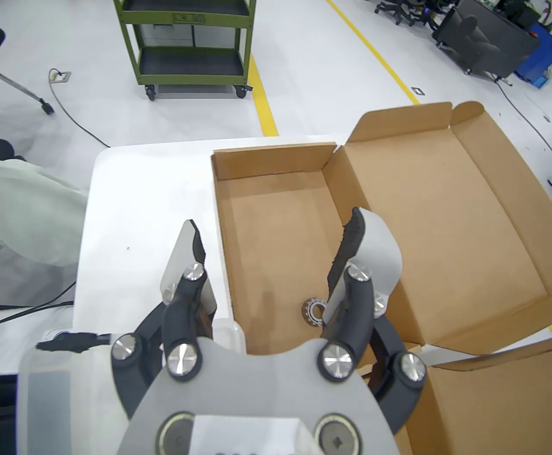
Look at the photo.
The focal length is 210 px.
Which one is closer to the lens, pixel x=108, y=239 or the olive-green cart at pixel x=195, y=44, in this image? Between pixel x=108, y=239 and the olive-green cart at pixel x=195, y=44, the one that comes first in depth is pixel x=108, y=239.
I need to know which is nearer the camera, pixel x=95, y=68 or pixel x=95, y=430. Between pixel x=95, y=68 and pixel x=95, y=430, the one closer to the camera is pixel x=95, y=430.
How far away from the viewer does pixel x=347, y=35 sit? The distance from the camera to pixel x=347, y=35 is 85.3 inches.
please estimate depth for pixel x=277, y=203 In camera coordinates, pixel x=277, y=203 has a depth of 14.1 inches.
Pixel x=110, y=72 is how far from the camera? The estimated depth of pixel x=110, y=72 from the camera is 52.4 inches.
